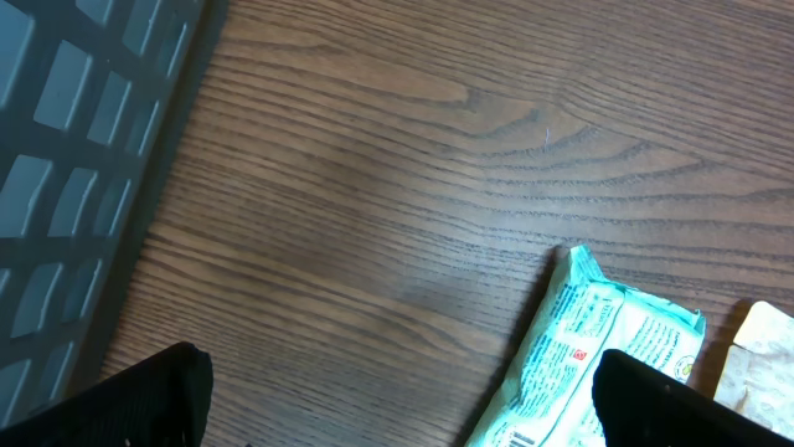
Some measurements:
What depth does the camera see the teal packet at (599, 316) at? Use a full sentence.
The teal packet at (599, 316) appears at a camera distance of 18.3 cm.
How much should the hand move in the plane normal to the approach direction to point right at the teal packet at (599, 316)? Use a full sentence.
To center the teal packet at (599, 316) on the tool axis, the gripper moves 9.2 cm to the right and 4.5 cm down.
